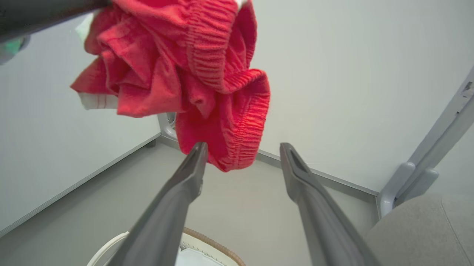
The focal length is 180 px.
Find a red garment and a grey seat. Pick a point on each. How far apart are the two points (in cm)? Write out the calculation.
Red garment: at (173, 45), depth ≈ 9.3 cm
Grey seat: at (422, 235), depth ≈ 29.5 cm
Gap across the image ≈ 41.7 cm
Depth gap = 29.5 - 9.3 = 20.2 cm
Straight-line distance = √(gap across the image² + depth gap²) = √(41.7² + 20.2²) = 46.3 cm
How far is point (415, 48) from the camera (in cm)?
43.1
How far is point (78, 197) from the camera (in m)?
0.622
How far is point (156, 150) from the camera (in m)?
0.856
